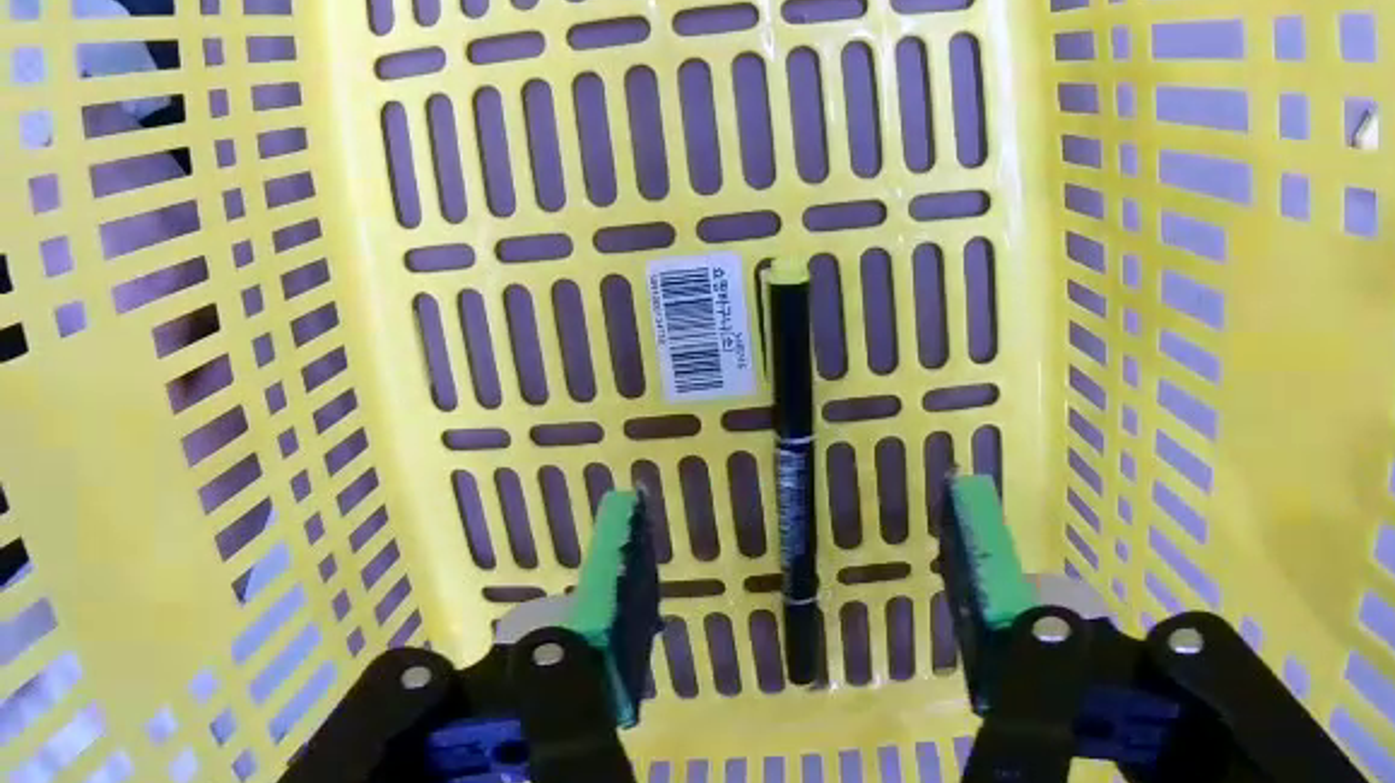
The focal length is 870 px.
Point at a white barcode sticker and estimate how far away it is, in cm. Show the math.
Pixel: (702, 331)
Edges: (693, 257), (711, 398)
Size in pixels = sqrt((711 - 693)**2 + (398 - 257)**2) = 142 px
Actual size ~ 3.9 cm
Distance = focal length * actual size / size in pixels = 870 * 3.9 / 142 = 23.9 cm
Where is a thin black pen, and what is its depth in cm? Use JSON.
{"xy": [793, 449], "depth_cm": 22.2}
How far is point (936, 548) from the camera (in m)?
0.245
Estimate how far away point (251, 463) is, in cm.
17.7
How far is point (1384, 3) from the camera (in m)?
0.091
